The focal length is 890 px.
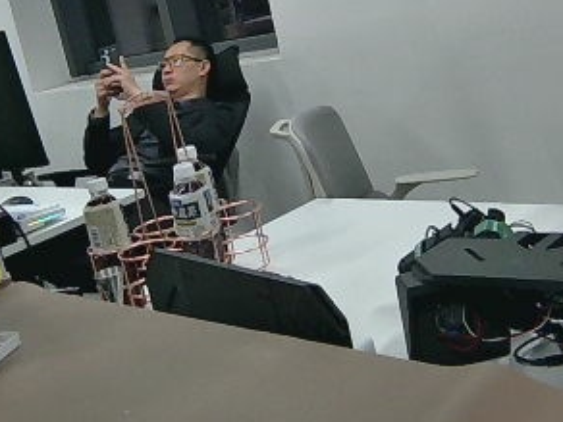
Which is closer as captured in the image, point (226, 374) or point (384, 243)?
point (226, 374)

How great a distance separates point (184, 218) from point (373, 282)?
0.959 ft

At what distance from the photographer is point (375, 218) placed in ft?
5.215

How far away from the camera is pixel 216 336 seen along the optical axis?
963mm

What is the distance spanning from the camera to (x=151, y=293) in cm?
119.6

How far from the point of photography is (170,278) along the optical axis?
1.141m

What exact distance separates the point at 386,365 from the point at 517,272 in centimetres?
17.9

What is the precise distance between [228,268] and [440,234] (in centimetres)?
27.1

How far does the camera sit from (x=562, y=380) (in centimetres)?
92.8

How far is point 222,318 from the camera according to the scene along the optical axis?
106.2 cm

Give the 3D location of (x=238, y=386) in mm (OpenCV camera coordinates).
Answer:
(-41, 163, 840)

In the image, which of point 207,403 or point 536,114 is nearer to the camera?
point 207,403

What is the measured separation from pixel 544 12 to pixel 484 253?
6.174 ft

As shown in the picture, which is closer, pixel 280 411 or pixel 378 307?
pixel 280 411

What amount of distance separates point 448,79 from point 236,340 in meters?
2.149

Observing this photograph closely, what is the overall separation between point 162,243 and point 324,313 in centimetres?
50.4

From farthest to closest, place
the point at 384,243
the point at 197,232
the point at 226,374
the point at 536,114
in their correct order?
the point at 536,114 → the point at 384,243 → the point at 197,232 → the point at 226,374

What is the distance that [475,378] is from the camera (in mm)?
752

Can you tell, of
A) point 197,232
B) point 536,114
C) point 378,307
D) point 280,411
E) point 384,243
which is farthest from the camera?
point 536,114

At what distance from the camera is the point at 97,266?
134.2cm

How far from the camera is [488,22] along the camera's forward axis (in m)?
2.770

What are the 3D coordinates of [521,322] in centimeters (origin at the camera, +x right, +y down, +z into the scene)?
(26.5, 12.3, 100.2)

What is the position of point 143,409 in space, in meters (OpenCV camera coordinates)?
(-0.128, 0.184, 0.836)
